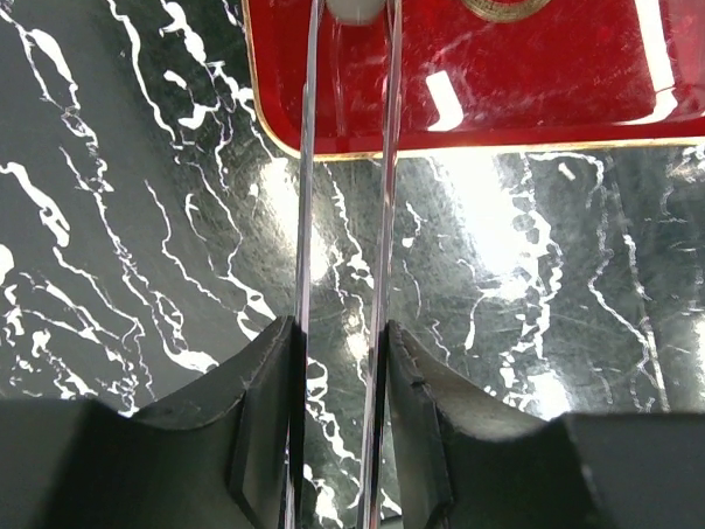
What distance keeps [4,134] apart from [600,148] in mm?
321

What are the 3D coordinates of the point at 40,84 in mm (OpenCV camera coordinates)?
(-164, -95, 236)

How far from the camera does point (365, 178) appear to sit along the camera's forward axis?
0.247 m

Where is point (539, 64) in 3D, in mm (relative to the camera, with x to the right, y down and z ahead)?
(91, -97, 221)

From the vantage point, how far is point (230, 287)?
0.274 metres

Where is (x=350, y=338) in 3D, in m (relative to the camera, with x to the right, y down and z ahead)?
(-0.001, 0.046, 0.283)

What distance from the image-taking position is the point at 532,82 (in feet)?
0.734

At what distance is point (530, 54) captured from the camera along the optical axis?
219 millimetres

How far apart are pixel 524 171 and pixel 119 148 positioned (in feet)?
0.719

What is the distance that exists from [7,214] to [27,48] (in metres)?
0.095

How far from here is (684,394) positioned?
0.287 metres

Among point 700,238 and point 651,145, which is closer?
point 651,145

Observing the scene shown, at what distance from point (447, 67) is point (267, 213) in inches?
4.74

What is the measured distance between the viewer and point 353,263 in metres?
0.265

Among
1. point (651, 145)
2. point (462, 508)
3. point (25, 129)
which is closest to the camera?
point (462, 508)

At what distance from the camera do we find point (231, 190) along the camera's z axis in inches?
9.94

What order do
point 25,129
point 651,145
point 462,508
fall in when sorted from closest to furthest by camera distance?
point 462,508, point 651,145, point 25,129

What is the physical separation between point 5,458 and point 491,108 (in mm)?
238

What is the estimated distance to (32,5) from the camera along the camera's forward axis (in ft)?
0.733

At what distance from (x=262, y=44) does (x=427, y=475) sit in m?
0.201

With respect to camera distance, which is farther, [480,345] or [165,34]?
[480,345]

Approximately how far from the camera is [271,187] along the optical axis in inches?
9.87

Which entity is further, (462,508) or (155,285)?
(155,285)
